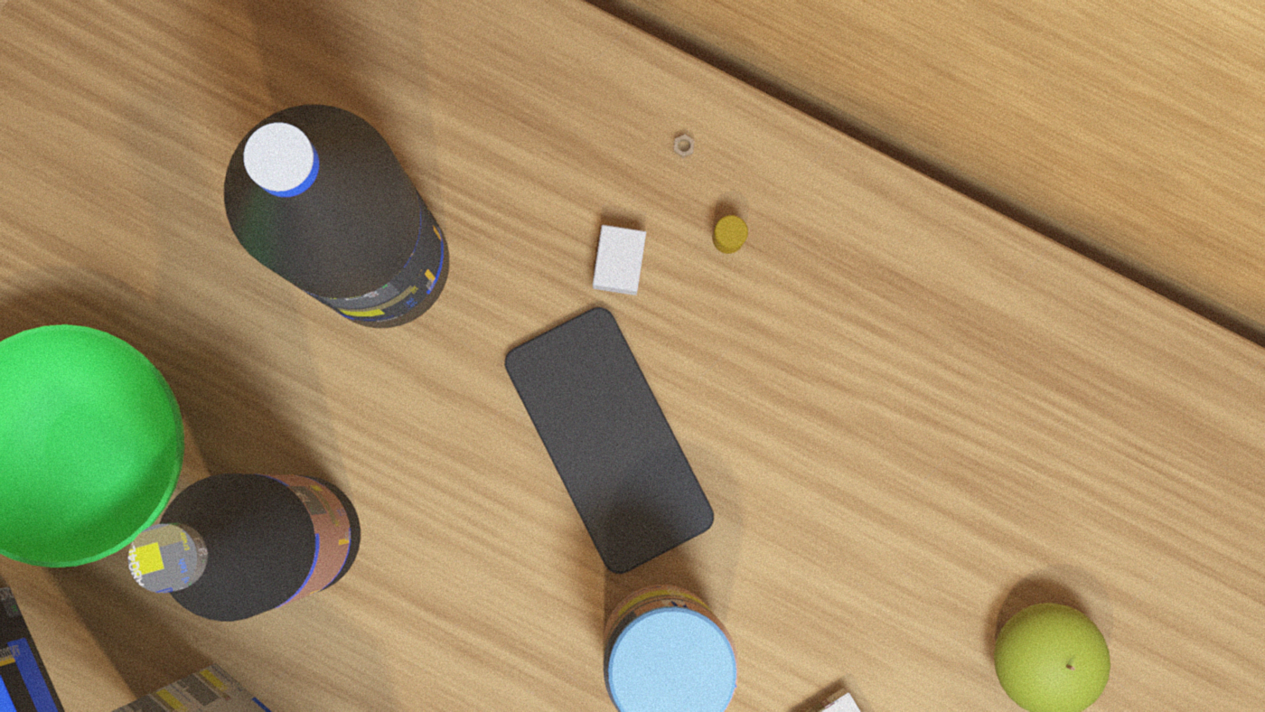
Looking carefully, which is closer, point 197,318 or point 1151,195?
point 1151,195

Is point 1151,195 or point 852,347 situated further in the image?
point 852,347

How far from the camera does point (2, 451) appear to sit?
3.077ft

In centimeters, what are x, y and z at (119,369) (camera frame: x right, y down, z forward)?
(-32.4, 0.8, 94.1)

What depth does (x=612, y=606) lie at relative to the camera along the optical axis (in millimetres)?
952

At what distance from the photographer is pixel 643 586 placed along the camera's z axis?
0.954 m

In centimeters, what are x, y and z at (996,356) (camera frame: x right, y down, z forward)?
(23.7, 0.0, 97.1)

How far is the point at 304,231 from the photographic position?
2.301 ft

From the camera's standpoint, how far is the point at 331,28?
3.219 feet

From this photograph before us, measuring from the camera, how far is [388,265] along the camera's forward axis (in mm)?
778

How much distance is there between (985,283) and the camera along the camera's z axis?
975 millimetres

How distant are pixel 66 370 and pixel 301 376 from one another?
0.146m

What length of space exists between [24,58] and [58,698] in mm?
415

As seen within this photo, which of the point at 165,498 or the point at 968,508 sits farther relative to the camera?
the point at 968,508

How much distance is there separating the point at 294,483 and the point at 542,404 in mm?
183

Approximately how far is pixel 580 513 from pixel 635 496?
0.121 feet

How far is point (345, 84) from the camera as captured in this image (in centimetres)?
97.8

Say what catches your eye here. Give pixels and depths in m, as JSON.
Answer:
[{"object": "block", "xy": [619, 259], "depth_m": 0.950}, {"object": "cylinder", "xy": [729, 234], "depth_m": 0.948}]
